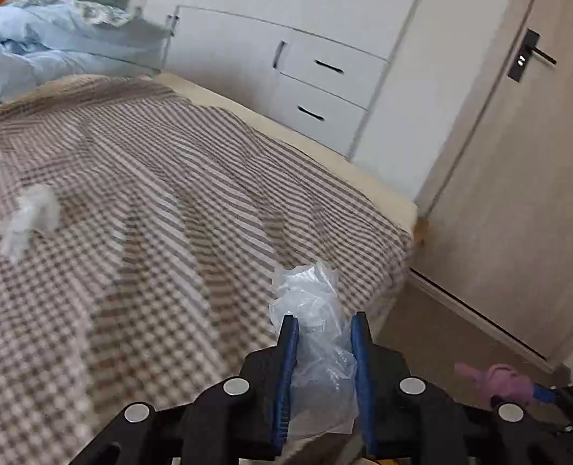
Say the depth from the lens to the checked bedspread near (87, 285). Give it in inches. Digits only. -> 10.5
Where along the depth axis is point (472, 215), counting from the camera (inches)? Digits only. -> 39.8
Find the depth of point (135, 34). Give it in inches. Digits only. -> 25.1
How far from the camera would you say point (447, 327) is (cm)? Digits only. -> 105.3
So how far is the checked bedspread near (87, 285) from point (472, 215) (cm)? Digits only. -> 112.4
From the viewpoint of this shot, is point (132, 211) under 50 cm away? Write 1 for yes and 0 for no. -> 1
